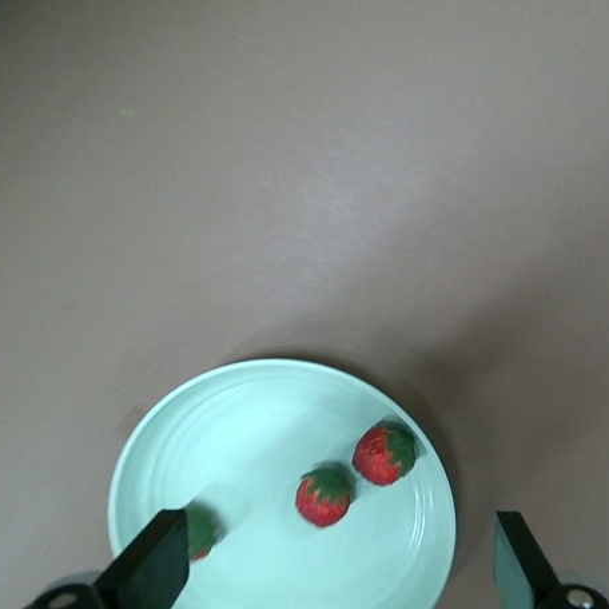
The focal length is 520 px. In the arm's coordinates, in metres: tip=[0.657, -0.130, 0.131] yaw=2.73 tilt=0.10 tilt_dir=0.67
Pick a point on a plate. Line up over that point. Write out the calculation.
Plate: at (233, 440)
Spot straight below the gripper: (367, 399)
Error right in the image ≈ -0.081 m
Error up in the image ≈ -0.028 m
Image right, in the arm's axes = (cos(yaw), sin(yaw)) = (cos(2.73), sin(2.73)) = (-0.916, 0.400)
Image up, in the arm's axes = (-sin(yaw), cos(yaw)) = (-0.400, -0.916)
Move = error right * image right + error up * image up = -0.081 * (-0.916, 0.400) + (-0.028) * (-0.400, -0.916) = (0.085, -0.007) m
Target = tip + move = (0.657, -0.130) + (0.085, -0.007) = (0.742, -0.137) m
Distance to move = sqrt(0.085^2 + (-0.007)^2) = 0.085 m
Lined up to begin with (within 0.02 m)? 0.085 >= 0.02, so no
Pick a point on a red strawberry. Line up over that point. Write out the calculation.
Red strawberry: at (385, 454)
Spot straight below the gripper: (367, 399)
Error right in the image ≈ 0.009 m
Error up in the image ≈ -0.026 m
Image right, in the arm's axes = (cos(yaw), sin(yaw)) = (cos(2.73), sin(2.73)) = (-0.916, 0.400)
Image up, in the arm's axes = (-sin(yaw), cos(yaw)) = (-0.400, -0.916)
Move = error right * image right + error up * image up = 0.009 * (-0.916, 0.400) + (-0.026) * (-0.400, -0.916) = (0.002, 0.027) m
Target = tip + move = (0.657, -0.130) + (0.002, 0.027) = (0.659, -0.103) m
Distance to move = sqrt(0.002^2 + 0.027^2) = 0.027 m
Lined up to begin with (within 0.02 m)? 0.027 >= 0.02, so no
